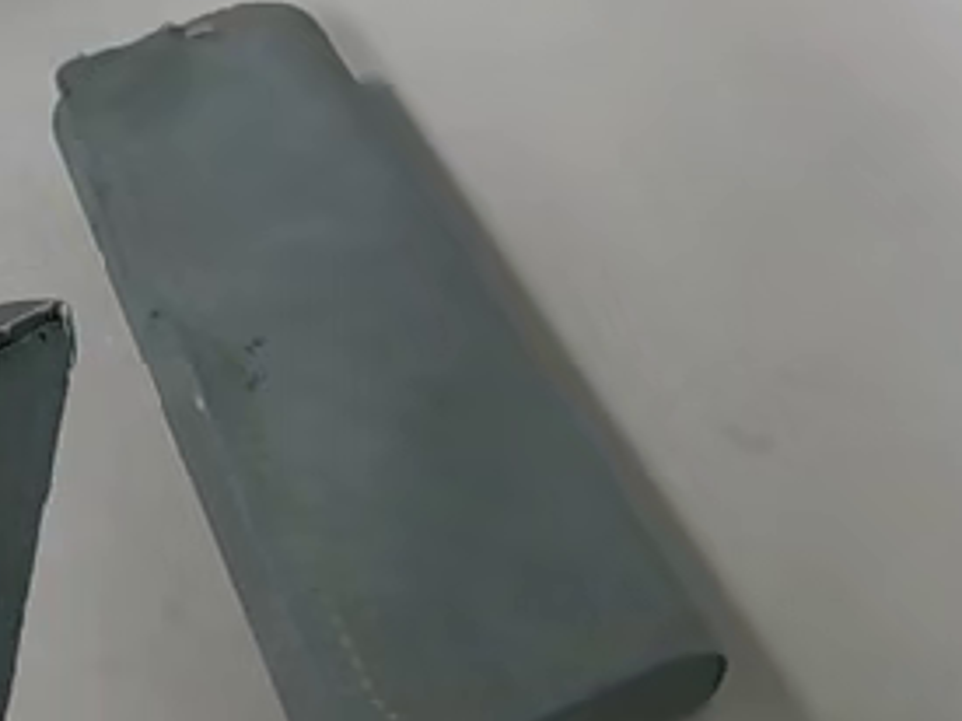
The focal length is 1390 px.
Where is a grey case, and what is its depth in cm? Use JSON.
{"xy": [467, 607], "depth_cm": 18.8}
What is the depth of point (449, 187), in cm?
27.4
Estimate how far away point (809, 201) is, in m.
0.26
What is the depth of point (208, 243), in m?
0.24
